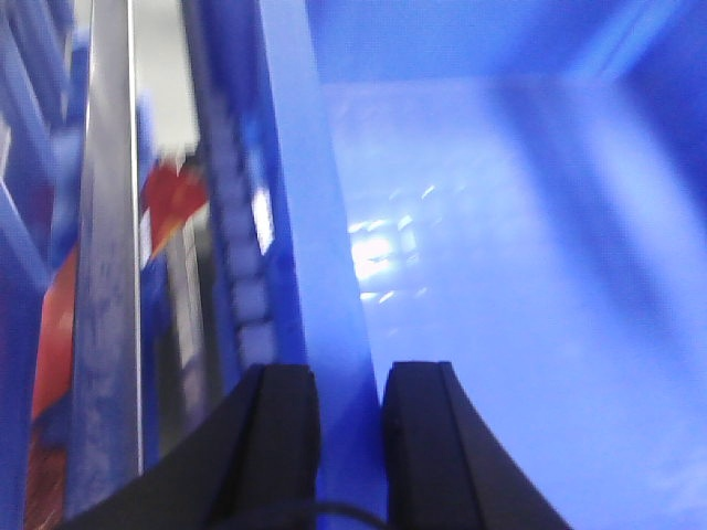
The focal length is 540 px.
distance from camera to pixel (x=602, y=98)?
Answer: 423 mm
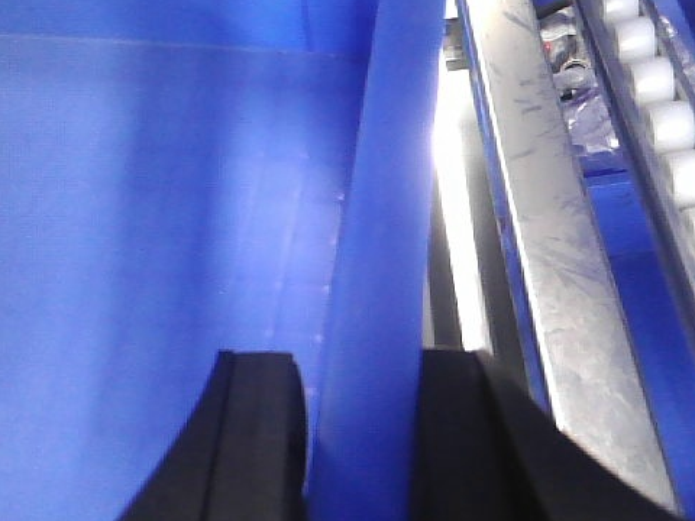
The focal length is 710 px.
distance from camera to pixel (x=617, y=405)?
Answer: 284 mm
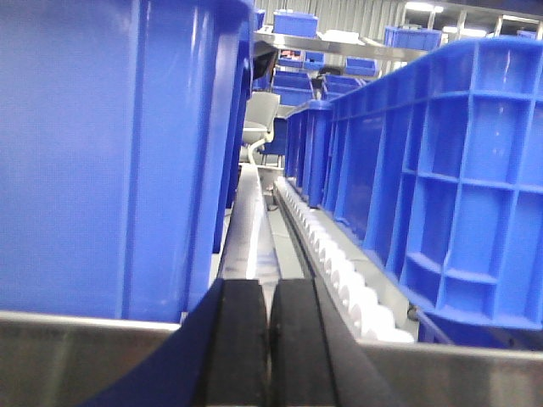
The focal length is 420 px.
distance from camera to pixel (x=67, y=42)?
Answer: 187 mm
